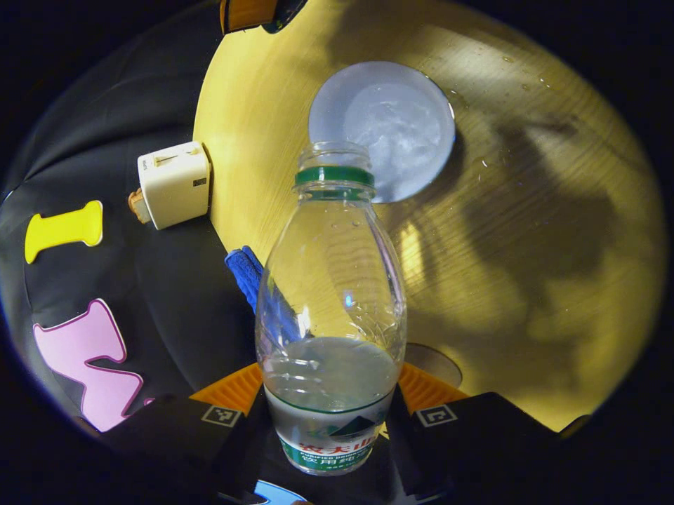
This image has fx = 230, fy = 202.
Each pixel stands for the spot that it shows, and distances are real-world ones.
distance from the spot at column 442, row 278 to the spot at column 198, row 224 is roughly 553 millimeters
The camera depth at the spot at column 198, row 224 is 488 millimeters.
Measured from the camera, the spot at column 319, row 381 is 72 millimeters away.
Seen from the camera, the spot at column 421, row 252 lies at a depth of 164 millimeters.
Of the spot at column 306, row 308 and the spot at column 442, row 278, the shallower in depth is the spot at column 306, row 308.
